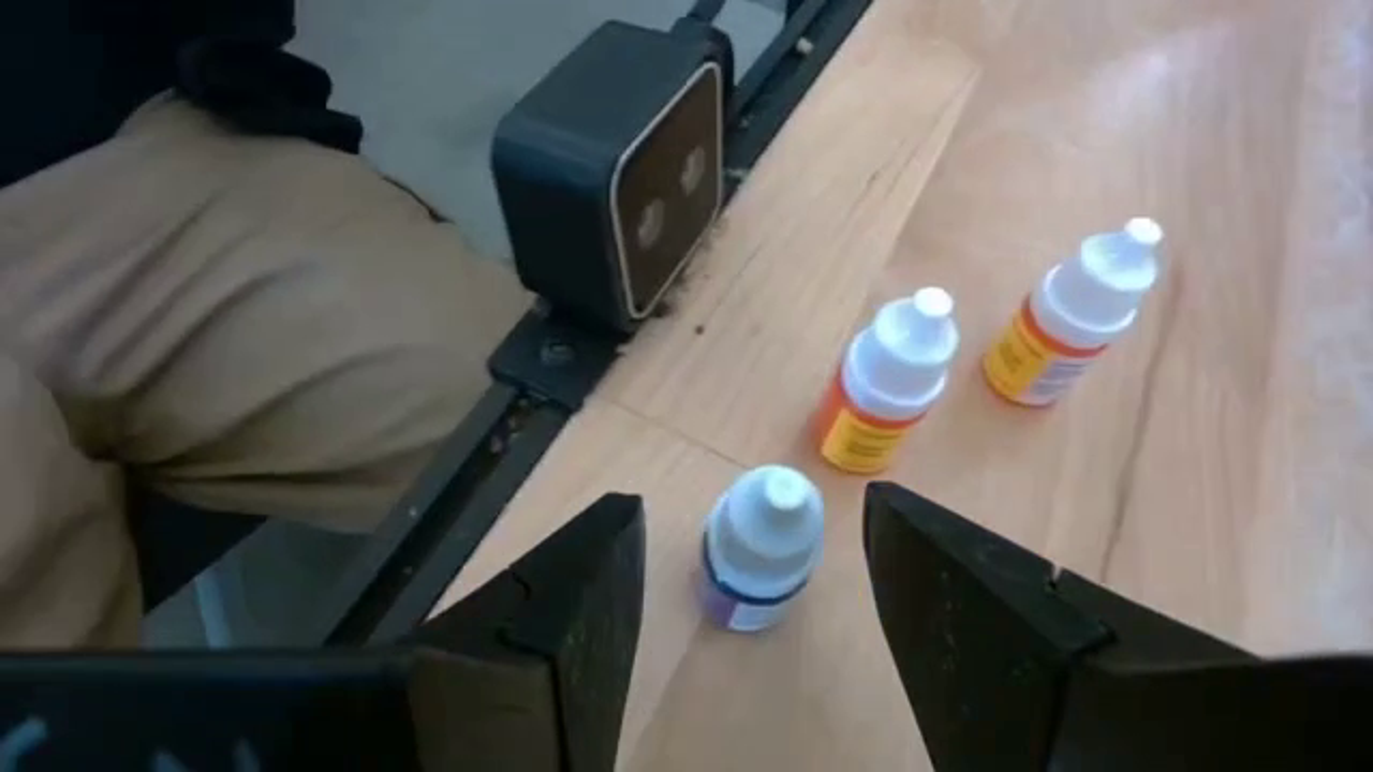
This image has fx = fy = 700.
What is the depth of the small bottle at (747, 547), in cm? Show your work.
True span: about 2.0 cm
Opposite edges: (702, 547), (822, 547)
Apparent span = 822 - 702 = 120 px
Depth = focal length * true span / apparent span = 700 * 2.0 / 120 = 11.7 cm
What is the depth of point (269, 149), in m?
0.423
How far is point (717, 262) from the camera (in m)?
0.173
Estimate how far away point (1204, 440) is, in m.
0.154
